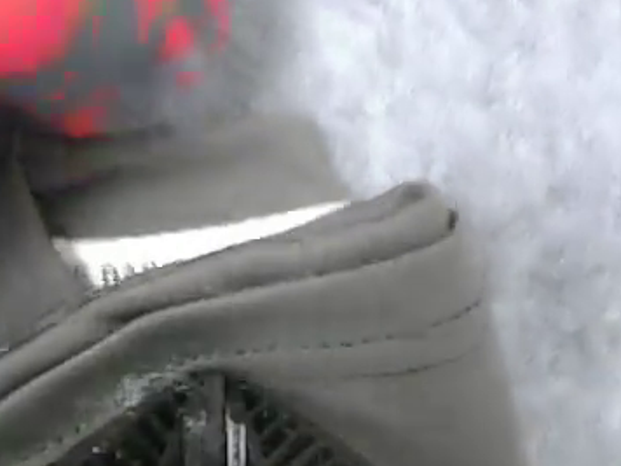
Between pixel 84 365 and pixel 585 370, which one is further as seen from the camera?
pixel 585 370

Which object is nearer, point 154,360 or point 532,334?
point 154,360

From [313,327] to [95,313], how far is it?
0.036m

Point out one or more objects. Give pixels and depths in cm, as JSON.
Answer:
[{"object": "dark shirt", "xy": [382, 322], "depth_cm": 13.4}]

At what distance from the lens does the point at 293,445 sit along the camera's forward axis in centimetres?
11.2

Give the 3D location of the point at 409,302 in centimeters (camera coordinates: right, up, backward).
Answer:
(1.7, -1.2, -13.4)

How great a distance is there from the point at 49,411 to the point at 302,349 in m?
0.042

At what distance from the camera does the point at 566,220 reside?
151 millimetres

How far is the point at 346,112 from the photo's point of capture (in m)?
0.139

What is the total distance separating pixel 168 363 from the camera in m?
0.126

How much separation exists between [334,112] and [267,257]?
29 millimetres

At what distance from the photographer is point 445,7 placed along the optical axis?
0.141 metres

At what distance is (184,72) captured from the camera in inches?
5.17

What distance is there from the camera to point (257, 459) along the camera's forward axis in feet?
0.357

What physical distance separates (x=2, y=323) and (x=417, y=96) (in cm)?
8.0

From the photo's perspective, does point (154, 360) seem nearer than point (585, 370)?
Yes

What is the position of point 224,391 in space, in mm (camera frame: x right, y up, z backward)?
(-14, -25, -124)

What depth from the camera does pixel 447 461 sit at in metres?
0.140
